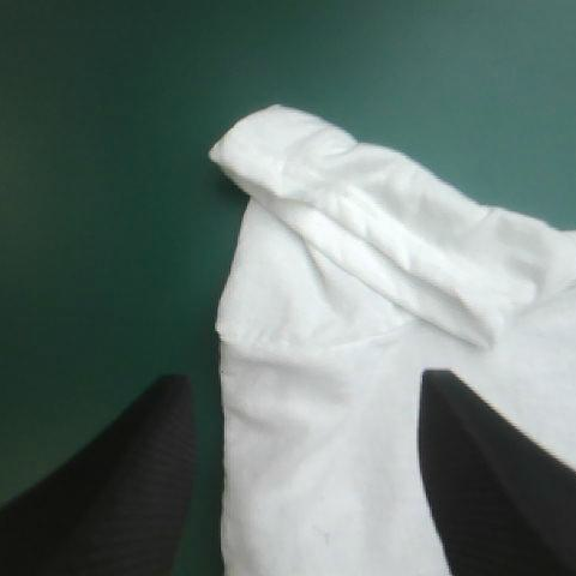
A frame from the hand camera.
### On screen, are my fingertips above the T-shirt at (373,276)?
no

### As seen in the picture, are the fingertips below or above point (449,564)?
above

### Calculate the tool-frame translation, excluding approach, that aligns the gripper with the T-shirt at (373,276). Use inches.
right: 1.3 in; down: 1.4 in

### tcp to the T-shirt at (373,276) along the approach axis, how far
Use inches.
6.2 in

